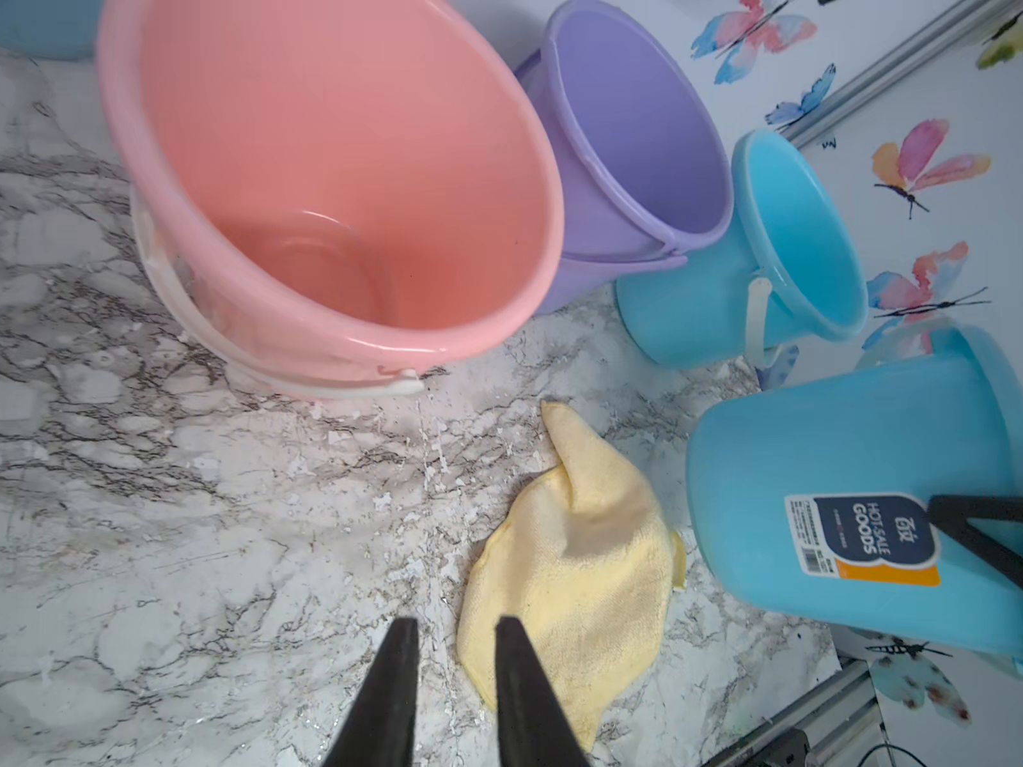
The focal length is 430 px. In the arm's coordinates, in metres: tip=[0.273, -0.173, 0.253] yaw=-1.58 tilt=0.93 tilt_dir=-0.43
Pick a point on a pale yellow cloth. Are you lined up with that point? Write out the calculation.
Pale yellow cloth: pixel (569, 564)
Spot straight below the gripper: (279, 585)
Offset right in the image ≈ 0.210 m
Offset up in the image ≈ 0.012 m
Image right, in the arm's axes = (cos(yaw), sin(yaw)) = (cos(-1.58), sin(-1.58)) = (-0.009, -1.000)
Image up, in the arm's axes = (-sin(yaw), cos(yaw)) = (1.000, -0.009)
Move = offset right × image right + offset up × image up = 0.210 × (-0.009, -1.000) + 0.012 × (1.000, -0.009) = (0.010, -0.210) m
Goal = tip + move = (0.273, -0.173) + (0.010, -0.210) = (0.283, -0.383) m
Length of the move = √(0.010² + (-0.210)²) = 0.210 m
Lined up (within 0.02 m)? 0.210 ≥ 0.02, so no
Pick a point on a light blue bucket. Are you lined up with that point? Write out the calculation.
Light blue bucket: pixel (862, 451)
Spot straight below the gripper: (279, 585)
Offset right in the image ≈ 0.287 m
Offset up in the image ≈ 0.072 m
Image right, in the arm's axes = (cos(yaw), sin(yaw)) = (cos(-1.58), sin(-1.58)) = (-0.009, -1.000)
Image up, in the arm's axes = (-sin(yaw), cos(yaw)) = (1.000, -0.009)
Move = offset right × image right + offset up × image up = 0.287 × (-0.009, -1.000) + 0.072 × (1.000, -0.009) = (0.069, -0.288) m
Goal = tip + move = (0.273, -0.173) + (0.069, -0.288) = (0.342, -0.461) m
Length of the move = √(0.069² + (-0.288)²) = 0.296 m
Lined up (within 0.02 m)? 0.296 ≥ 0.02, so no
